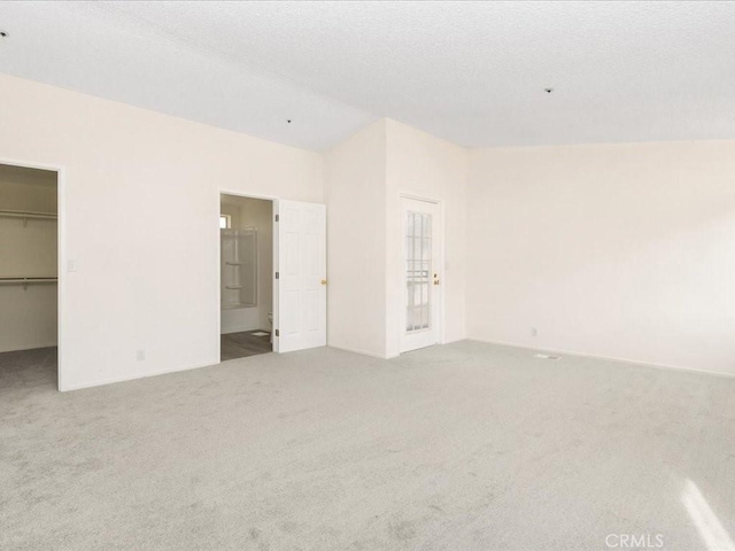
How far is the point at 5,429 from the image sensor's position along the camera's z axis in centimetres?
292

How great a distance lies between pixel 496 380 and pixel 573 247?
90.1 inches

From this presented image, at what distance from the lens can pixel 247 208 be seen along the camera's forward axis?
7.67 metres

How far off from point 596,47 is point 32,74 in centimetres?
449

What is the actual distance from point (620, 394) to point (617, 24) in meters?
3.00

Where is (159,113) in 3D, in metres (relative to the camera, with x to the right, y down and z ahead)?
(-2.19, -1.71, 4.36)

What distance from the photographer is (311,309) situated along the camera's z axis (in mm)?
5727

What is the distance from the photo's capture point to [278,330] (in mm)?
5410

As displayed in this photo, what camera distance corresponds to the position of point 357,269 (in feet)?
17.9

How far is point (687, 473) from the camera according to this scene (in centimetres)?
236

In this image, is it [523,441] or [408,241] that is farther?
[408,241]

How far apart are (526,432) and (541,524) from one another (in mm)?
1065

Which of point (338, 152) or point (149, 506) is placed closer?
point (149, 506)

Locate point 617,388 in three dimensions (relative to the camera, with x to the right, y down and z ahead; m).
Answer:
(2.38, 1.08, 3.95)

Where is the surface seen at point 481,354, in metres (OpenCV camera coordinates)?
(1.49, 1.02, 5.39)

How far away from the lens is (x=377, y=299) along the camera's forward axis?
5.17m

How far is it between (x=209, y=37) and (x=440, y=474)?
133 inches

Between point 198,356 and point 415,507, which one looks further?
point 198,356

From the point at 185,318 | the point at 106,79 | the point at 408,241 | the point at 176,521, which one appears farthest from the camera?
the point at 408,241

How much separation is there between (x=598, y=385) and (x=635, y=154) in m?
2.78

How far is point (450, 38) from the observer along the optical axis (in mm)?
2889

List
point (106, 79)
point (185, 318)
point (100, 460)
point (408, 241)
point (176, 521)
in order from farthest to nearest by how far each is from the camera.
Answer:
point (408, 241) > point (185, 318) > point (106, 79) > point (100, 460) > point (176, 521)

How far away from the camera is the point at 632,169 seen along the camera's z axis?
194 inches
